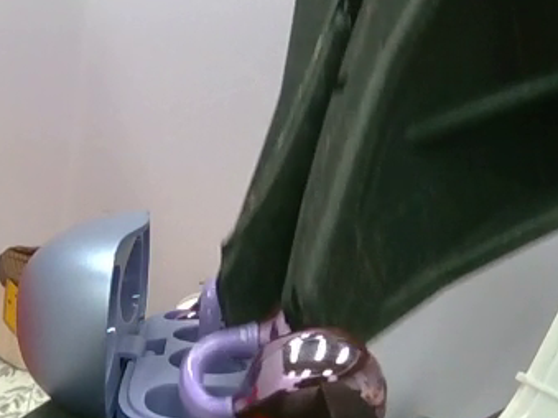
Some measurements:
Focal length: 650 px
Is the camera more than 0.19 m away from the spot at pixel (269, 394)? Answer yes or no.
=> no
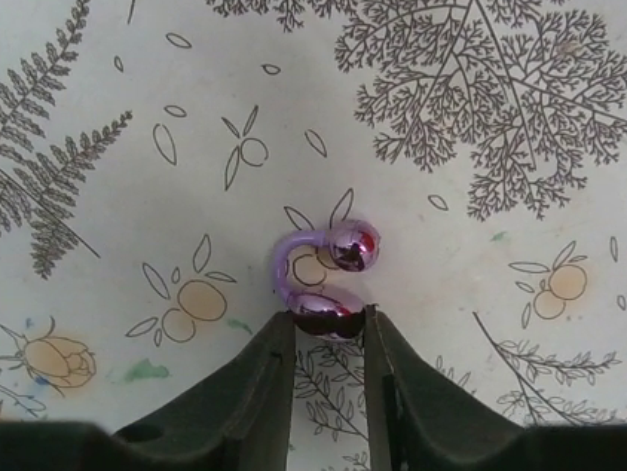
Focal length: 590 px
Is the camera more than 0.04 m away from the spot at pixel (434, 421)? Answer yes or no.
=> yes
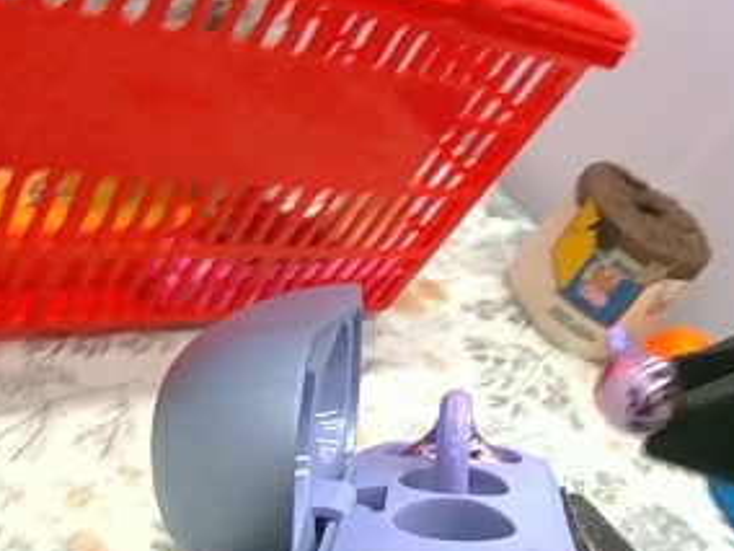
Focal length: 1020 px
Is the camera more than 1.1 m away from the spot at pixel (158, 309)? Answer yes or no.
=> no
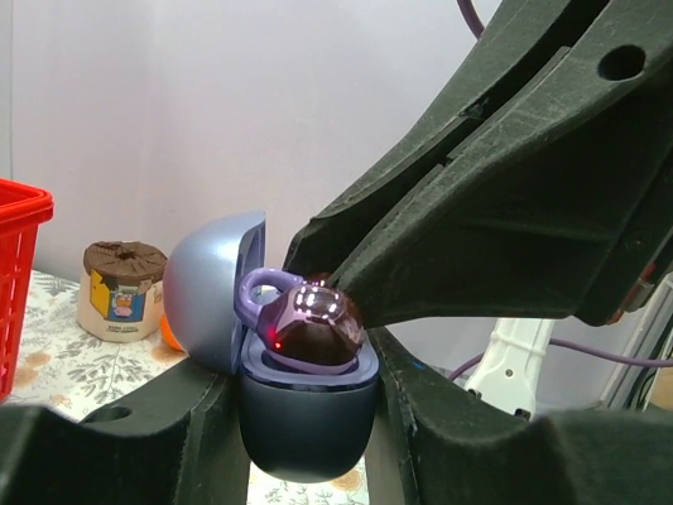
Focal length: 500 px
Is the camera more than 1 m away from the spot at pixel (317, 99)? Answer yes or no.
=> no
